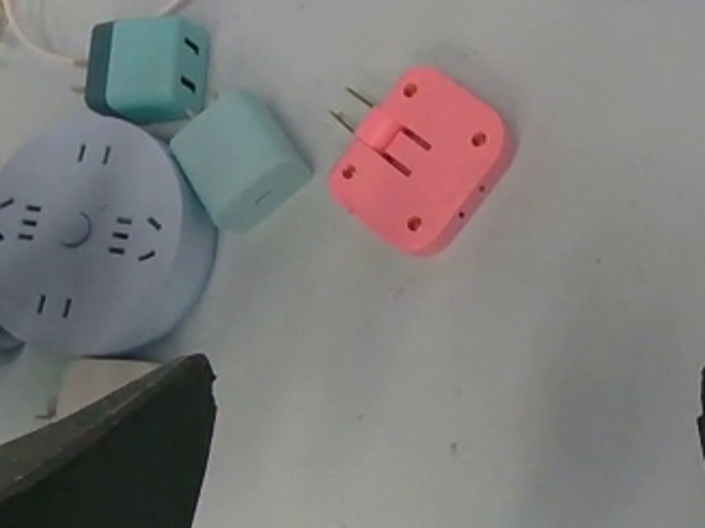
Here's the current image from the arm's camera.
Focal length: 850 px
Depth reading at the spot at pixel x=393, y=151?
32.6 centimetres.

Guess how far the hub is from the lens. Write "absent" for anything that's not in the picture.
35.9 centimetres.

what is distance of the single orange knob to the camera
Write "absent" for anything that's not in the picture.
absent

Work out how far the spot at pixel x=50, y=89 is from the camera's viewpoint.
42.8 centimetres.

